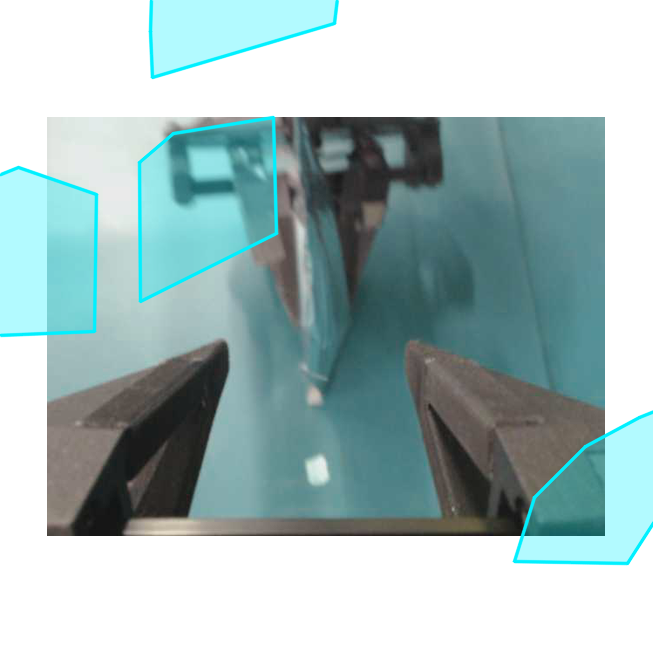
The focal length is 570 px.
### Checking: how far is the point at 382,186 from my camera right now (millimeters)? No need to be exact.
317

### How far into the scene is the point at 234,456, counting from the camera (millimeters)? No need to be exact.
354

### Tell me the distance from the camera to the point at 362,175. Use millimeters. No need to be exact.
313

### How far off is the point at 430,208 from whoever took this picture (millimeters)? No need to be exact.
417

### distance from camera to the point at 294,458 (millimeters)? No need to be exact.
356

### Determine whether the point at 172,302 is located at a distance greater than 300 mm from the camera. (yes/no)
Yes

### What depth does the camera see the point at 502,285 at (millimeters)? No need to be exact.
400

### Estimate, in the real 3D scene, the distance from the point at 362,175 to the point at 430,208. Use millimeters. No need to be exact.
120

